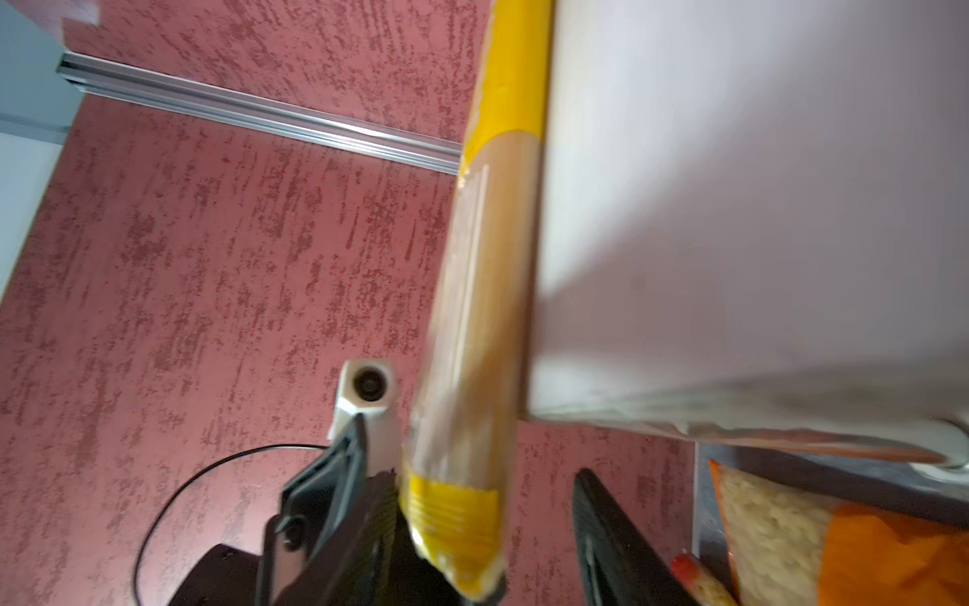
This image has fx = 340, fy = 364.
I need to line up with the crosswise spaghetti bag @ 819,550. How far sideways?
The side-to-side move that centers the gripper on the crosswise spaghetti bag @ 819,550 is 10.7 in to the right.
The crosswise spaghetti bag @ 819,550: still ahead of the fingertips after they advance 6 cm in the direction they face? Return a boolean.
true
